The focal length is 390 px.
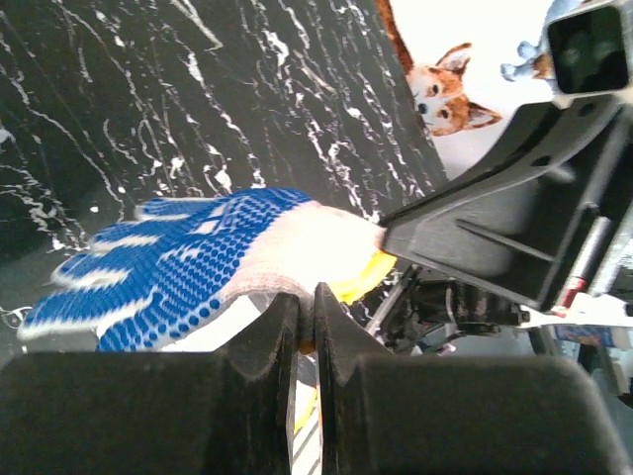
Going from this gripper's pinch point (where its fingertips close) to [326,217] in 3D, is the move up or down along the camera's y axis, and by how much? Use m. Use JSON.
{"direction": "up", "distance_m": 0.028}

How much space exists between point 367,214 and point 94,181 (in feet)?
1.11

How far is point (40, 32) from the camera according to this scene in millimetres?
285

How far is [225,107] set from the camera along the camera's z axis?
1.284ft

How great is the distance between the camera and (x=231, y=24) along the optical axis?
0.41 m

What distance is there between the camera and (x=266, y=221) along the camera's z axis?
156 millimetres

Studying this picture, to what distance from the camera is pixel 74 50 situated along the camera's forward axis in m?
0.30

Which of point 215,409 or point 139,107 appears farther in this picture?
point 139,107

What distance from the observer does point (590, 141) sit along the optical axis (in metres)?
0.17

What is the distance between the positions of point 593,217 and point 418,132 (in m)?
0.52

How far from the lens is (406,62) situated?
698mm

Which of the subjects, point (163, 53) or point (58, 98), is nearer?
point (58, 98)

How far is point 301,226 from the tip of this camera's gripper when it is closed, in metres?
0.03

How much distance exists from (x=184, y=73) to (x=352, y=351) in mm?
358

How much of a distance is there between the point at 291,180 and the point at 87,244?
22.2 cm

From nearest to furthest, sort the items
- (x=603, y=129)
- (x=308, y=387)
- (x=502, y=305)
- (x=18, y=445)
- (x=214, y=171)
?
(x=18, y=445) < (x=603, y=129) < (x=214, y=171) < (x=308, y=387) < (x=502, y=305)

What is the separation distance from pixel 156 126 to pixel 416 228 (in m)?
0.27

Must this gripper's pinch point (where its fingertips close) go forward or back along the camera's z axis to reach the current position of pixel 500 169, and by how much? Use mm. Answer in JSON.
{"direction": "forward", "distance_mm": 41}

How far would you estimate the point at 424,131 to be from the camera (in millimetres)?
670

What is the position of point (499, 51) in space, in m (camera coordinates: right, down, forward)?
(0.302, -0.299, 0.607)

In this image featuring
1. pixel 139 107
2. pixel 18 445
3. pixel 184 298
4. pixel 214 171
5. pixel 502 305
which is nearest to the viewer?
pixel 18 445

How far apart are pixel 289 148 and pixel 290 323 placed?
1.200ft

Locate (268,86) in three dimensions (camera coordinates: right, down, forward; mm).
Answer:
(-45, -174, 435)

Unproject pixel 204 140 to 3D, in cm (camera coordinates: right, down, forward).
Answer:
(-10.0, -9.7, 37.0)

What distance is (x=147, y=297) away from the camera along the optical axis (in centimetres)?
14.4

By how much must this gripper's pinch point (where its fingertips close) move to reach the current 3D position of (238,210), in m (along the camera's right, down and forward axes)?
(-0.030, -0.032, 0.021)

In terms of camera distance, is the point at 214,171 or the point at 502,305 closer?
the point at 214,171
